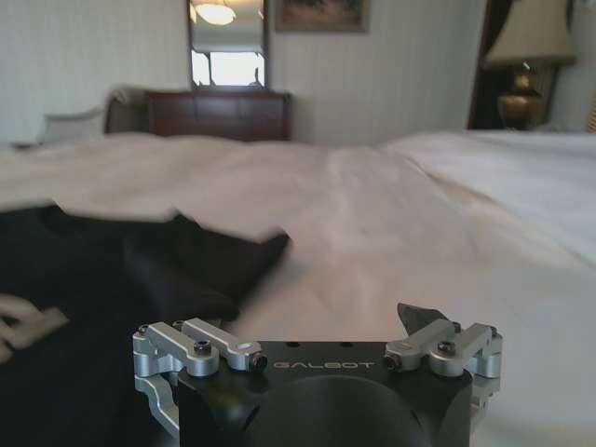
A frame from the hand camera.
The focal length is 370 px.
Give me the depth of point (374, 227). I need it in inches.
18 inches
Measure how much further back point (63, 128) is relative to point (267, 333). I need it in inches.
122 inches
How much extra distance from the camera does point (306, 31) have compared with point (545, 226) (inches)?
104 inches
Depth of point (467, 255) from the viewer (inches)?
15 inches
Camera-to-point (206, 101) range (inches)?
113 inches
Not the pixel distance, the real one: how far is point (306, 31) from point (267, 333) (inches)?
131 inches
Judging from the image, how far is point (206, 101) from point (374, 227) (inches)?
107 inches
